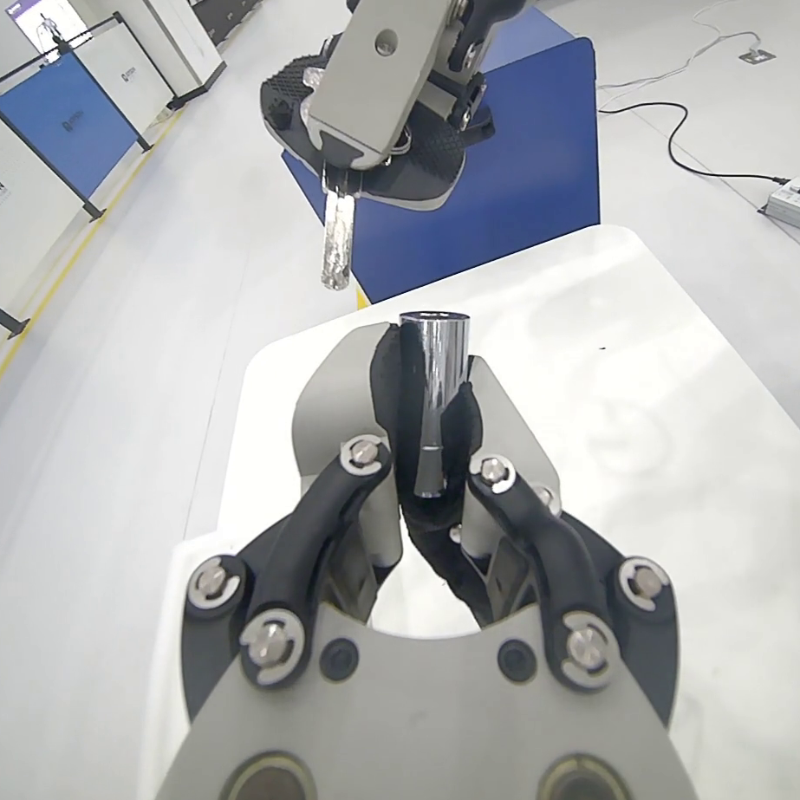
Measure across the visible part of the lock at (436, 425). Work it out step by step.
True span ≈ 5.0 cm
Edges: (436, 311), (436, 495)
Span in the image = 495 − 311 = 184 px
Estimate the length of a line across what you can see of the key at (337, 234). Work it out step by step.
True span ≈ 2.6 cm
Edges: (334, 289), (341, 191)
Span in the image = √((341 − 334)² + (289 − 191)²) = 98 px
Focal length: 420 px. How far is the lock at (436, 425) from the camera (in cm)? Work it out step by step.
Distance from the camera = focal length × true span / span in the image = 420 × 5.0 / 184 = 11.4 cm
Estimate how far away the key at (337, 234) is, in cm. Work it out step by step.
Distance from the camera = focal length × true span / span in the image = 420 × 2.6 / 98 = 11.1 cm
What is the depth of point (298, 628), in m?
0.060
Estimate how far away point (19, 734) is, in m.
1.010
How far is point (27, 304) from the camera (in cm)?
281.8
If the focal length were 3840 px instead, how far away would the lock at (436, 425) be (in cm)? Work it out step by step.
Distance from the camera = focal length × true span / span in the image = 3840 × 5.0 / 184 = 104.3 cm
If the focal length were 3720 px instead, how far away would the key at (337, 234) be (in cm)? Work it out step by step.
Distance from the camera = focal length × true span / span in the image = 3720 × 2.6 / 98 = 98.7 cm
